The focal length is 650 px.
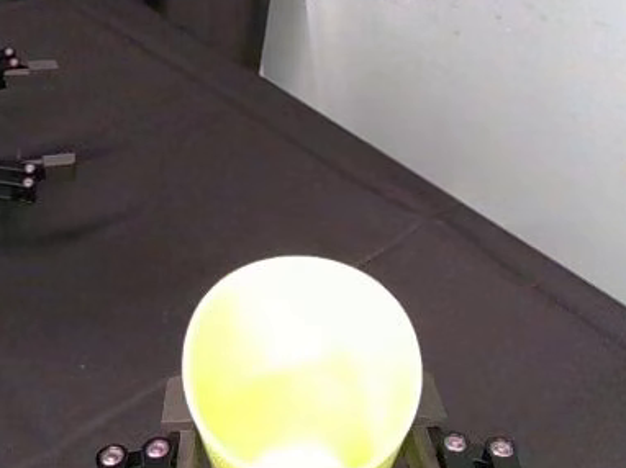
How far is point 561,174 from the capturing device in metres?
0.751

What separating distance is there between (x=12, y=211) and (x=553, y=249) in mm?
613

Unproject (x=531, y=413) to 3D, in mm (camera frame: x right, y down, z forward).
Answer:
(122, 101, 372)

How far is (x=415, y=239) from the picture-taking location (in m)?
0.476

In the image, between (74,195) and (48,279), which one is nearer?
(48,279)

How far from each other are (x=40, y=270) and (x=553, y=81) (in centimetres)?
56.1

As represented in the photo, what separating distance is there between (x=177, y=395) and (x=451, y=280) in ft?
1.001

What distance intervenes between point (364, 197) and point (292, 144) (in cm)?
9.1

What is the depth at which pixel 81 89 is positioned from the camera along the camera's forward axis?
60.9 centimetres

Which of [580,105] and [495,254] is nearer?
[495,254]

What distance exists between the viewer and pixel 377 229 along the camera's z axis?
18.97 inches

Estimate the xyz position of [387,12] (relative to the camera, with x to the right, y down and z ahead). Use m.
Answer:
(0.097, -0.292, 0.857)

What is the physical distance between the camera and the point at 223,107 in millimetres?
599

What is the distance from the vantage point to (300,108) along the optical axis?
23.95 inches

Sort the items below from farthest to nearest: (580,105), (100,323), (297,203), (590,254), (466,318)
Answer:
(590,254), (580,105), (297,203), (466,318), (100,323)

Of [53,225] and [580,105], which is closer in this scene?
[53,225]

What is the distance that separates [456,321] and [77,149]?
13.23 inches

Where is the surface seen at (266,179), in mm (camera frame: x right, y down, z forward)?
(-38, -44, 520)

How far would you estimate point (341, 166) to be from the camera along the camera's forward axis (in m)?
0.541

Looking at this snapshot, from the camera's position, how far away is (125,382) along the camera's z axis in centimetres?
36.3

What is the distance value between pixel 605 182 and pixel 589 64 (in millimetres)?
127

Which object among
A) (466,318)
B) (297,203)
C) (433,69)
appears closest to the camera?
(466,318)

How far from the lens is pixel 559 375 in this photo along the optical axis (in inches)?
15.47
